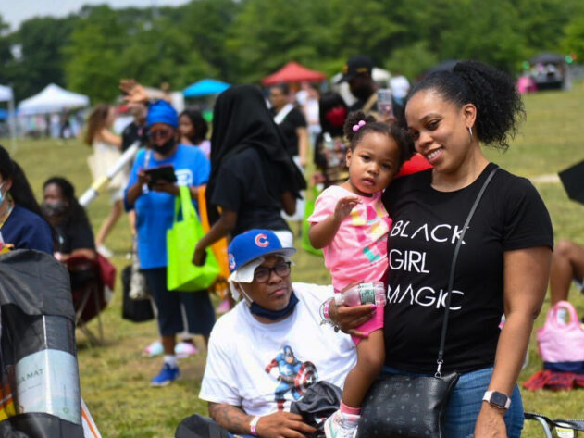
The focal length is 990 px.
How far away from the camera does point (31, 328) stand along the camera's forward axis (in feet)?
10.7

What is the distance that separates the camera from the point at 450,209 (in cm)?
289

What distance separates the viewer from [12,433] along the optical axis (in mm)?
3107

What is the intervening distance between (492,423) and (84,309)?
632 cm

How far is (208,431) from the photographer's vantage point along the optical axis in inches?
153

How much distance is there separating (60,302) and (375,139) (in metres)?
1.20

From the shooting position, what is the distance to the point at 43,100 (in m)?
52.2

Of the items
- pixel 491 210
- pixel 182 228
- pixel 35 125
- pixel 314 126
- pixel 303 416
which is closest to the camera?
pixel 491 210

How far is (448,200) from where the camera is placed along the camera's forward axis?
2.91 metres

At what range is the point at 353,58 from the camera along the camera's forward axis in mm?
7977

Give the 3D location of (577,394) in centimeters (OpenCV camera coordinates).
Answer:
(180, 111, 628)

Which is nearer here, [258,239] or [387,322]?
[387,322]

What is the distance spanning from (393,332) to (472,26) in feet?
260

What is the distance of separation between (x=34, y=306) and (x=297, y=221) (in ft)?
34.1

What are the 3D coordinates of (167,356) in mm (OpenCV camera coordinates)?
(-919, 1022, 7294)

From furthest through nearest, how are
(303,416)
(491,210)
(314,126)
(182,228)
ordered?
(314,126) → (182,228) → (303,416) → (491,210)

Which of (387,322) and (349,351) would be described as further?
(349,351)

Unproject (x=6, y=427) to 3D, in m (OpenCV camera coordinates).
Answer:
(-0.91, 0.67, 3.13)

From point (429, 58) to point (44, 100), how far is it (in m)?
36.1

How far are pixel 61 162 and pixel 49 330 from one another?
33.6 metres

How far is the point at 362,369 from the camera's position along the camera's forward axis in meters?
3.01

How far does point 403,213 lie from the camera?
3000 millimetres

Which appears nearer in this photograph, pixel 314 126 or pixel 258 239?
pixel 258 239
